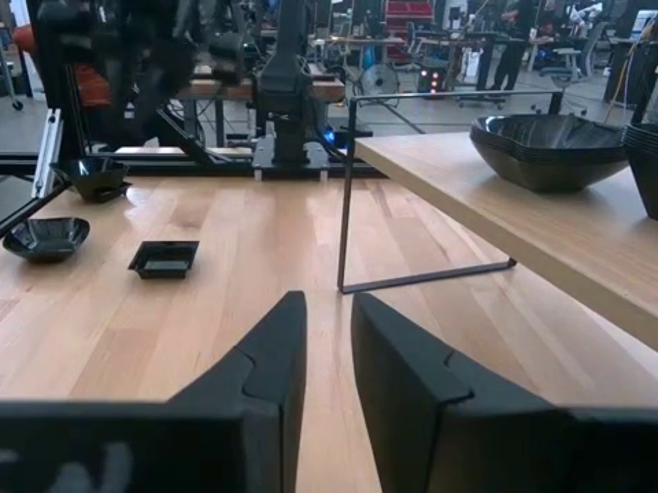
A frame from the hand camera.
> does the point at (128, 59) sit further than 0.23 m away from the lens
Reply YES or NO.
YES.
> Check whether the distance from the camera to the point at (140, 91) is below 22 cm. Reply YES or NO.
NO.
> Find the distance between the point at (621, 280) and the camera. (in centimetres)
~19.0 cm.
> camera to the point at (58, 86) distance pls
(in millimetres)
~717 mm.
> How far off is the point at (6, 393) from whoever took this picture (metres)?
~0.315 m.
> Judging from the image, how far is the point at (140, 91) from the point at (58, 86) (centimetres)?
~43.1 cm.
